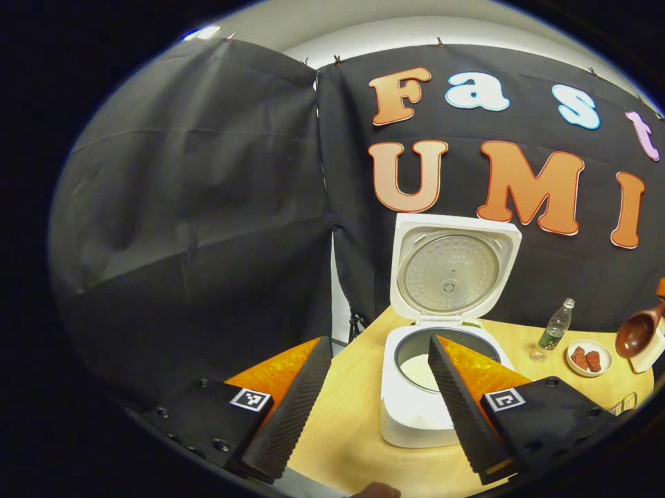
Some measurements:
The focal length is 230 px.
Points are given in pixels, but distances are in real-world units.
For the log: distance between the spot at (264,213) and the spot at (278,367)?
About 71 cm.
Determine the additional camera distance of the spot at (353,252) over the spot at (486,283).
The spot at (353,252) is farther by 69 cm.
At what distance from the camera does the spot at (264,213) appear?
It's 75 cm away.
